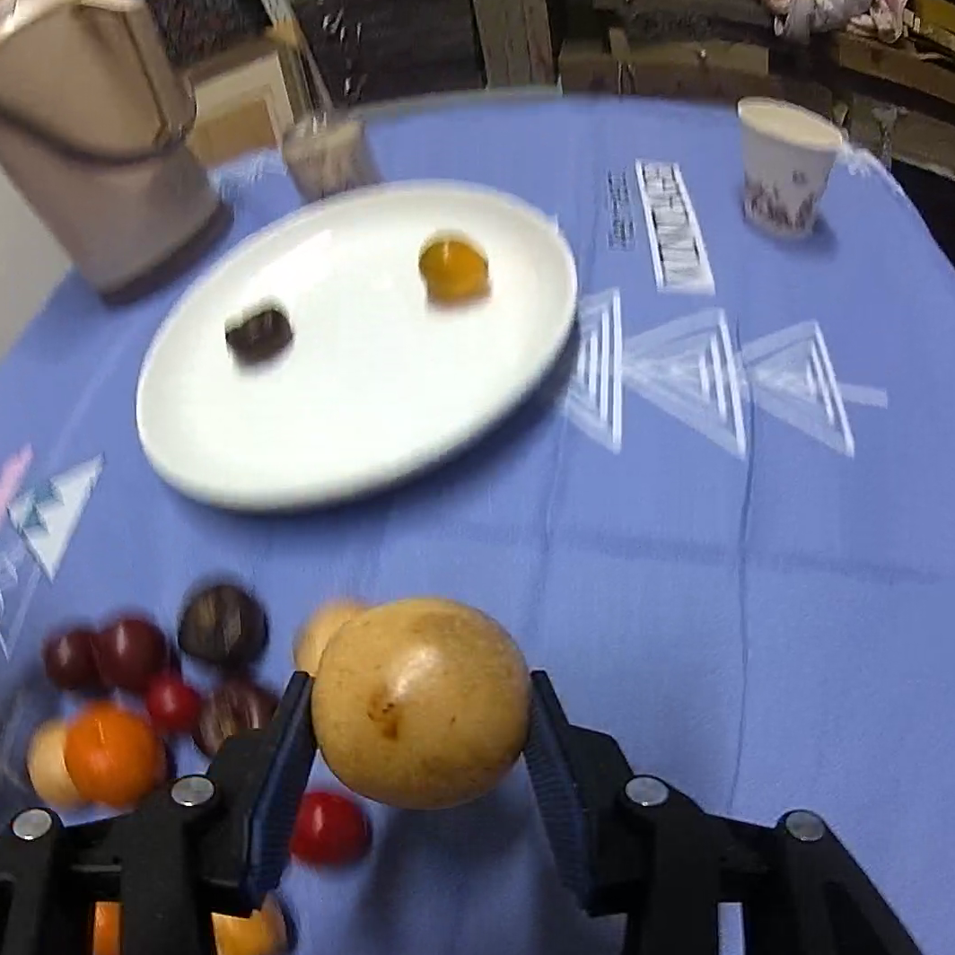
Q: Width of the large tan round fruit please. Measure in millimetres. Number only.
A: 42
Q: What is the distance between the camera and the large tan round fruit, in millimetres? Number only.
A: 95
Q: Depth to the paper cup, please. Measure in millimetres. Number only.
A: 220
